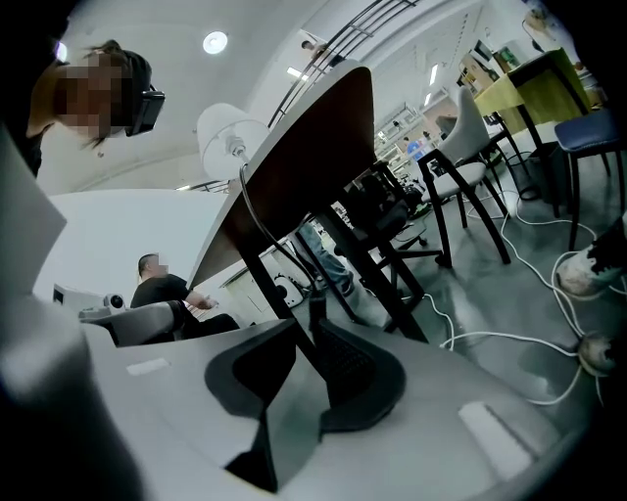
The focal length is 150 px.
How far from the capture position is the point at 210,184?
381.0 centimetres

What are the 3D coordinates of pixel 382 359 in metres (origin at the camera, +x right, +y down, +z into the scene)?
(0.032, 0.050, 0.053)

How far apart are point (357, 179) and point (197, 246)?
7.098 ft

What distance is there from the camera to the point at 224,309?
1.454 m

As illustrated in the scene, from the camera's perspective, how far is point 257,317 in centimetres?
150.6

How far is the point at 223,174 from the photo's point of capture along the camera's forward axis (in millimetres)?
401

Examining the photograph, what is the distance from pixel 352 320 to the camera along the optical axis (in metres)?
0.912

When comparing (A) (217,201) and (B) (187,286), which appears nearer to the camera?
(B) (187,286)

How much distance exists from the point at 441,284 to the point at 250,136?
3.557 ft

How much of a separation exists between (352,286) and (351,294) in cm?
7.4

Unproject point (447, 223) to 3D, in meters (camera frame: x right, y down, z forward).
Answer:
(1.299, -0.237, 1.105)

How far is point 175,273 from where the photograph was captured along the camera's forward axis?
58.92 inches

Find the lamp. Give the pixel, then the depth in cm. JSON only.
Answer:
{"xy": [227, 138], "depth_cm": 32.3}

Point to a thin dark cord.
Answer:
[267, 234]

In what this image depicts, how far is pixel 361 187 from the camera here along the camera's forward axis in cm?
113.0

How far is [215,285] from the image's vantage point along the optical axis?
5.697 feet

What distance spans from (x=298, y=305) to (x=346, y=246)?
5.252 feet

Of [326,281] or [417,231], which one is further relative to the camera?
[417,231]
